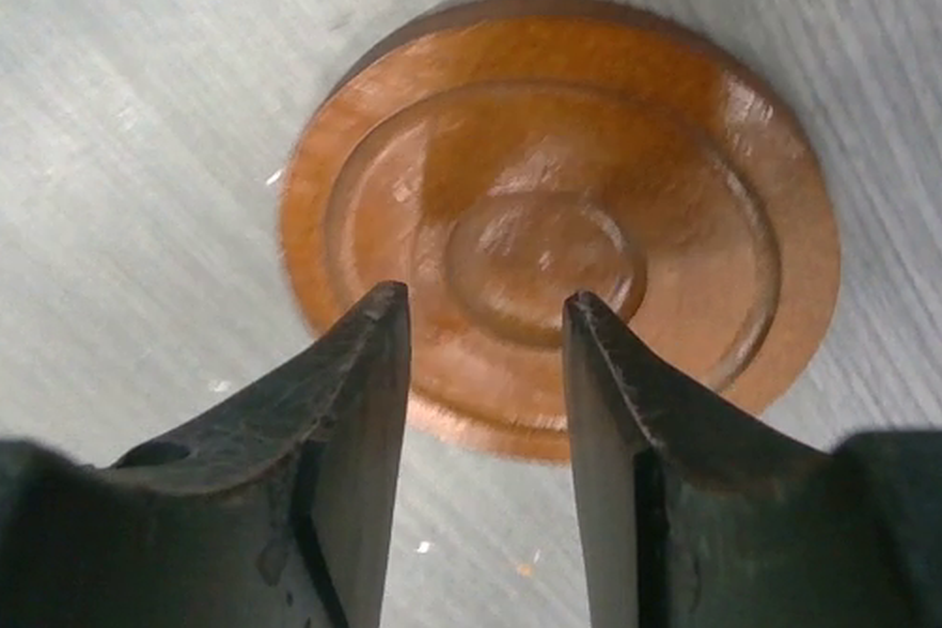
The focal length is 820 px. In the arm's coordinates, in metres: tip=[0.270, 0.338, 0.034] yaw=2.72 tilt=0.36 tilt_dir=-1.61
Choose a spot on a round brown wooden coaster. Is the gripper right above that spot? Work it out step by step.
Round brown wooden coaster: pixel (551, 153)
Where the gripper would land: (495, 254)
Gap right in the image ≈ 0.010 m
Gap up in the image ≈ 0.026 m
Image right, in the arm's axes = (cos(yaw), sin(yaw)) = (cos(2.72), sin(2.72)) = (-0.912, 0.409)
Image up, in the arm's axes = (-sin(yaw), cos(yaw)) = (-0.409, -0.912)
Move = gap right × image right + gap up × image up = 0.010 × (-0.912, 0.409) + 0.026 × (-0.409, -0.912) = (-0.020, -0.020) m
Target = tip + move = (0.270, 0.338) + (-0.020, -0.020) = (0.250, 0.318) m
Length of the move = √((-0.020)² + (-0.020)²) = 0.028 m
Lined up (within 0.02 m)? 0.028 ≥ 0.02, so no
